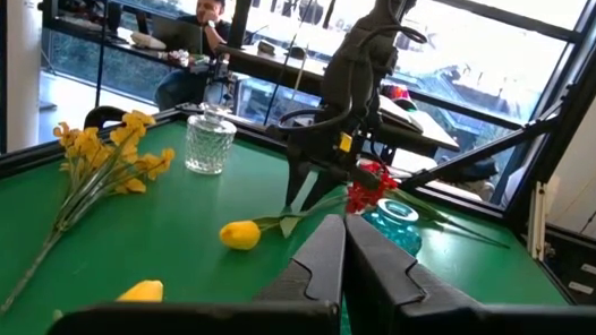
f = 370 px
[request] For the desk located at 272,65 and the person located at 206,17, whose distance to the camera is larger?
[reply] The person
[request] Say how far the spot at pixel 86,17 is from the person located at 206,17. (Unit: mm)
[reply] 808 mm
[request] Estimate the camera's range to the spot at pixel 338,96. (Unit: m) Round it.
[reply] 0.46 m
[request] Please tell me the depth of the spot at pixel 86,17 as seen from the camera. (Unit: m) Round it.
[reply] 2.33 m
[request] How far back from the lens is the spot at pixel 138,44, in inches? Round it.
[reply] 83 in
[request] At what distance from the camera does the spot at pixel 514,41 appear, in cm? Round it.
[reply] 315 cm
